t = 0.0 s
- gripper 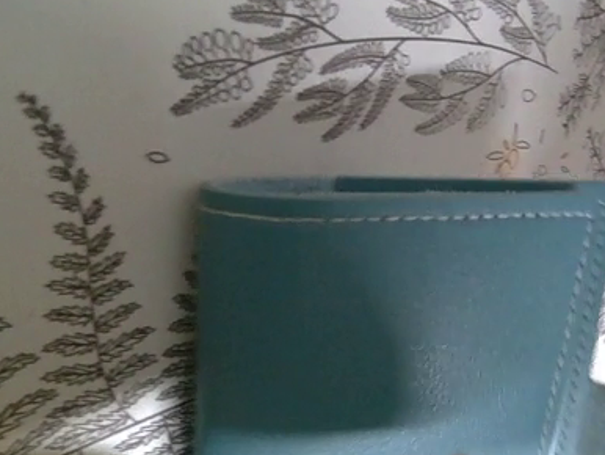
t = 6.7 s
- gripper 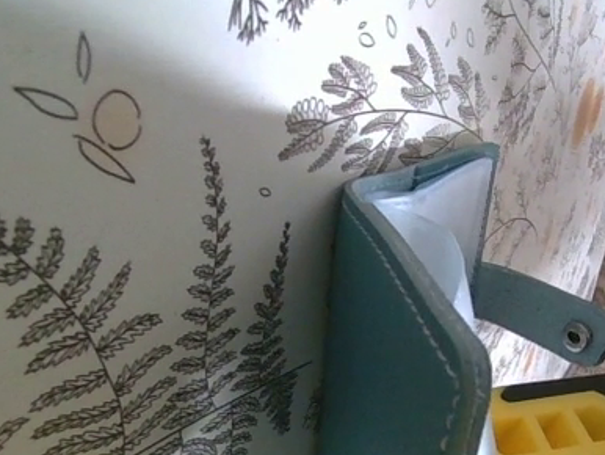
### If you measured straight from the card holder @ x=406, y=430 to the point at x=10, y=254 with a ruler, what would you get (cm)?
5.6 centimeters

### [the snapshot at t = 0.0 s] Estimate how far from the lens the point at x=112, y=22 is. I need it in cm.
7.9 centimeters

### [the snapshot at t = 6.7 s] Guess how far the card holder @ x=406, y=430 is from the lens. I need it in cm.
8.4 centimeters

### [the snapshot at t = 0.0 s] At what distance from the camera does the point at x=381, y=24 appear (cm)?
11.1 centimeters

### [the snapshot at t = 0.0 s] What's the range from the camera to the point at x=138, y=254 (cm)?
8.7 centimeters

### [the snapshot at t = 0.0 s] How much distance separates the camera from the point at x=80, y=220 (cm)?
8.1 centimeters

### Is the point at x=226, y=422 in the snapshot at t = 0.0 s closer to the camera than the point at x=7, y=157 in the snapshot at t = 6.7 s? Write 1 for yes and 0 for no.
0

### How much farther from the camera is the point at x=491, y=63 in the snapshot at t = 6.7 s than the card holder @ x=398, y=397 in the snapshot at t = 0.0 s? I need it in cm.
9.2 centimeters

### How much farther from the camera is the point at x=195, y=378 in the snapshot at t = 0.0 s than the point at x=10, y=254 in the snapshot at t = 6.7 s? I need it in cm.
2.8 centimeters

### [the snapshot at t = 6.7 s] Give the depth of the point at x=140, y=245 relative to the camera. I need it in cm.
8.6 centimeters

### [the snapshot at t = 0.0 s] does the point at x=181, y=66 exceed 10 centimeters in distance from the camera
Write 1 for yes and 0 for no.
0

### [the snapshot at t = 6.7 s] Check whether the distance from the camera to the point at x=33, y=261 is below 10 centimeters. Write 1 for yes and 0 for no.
1

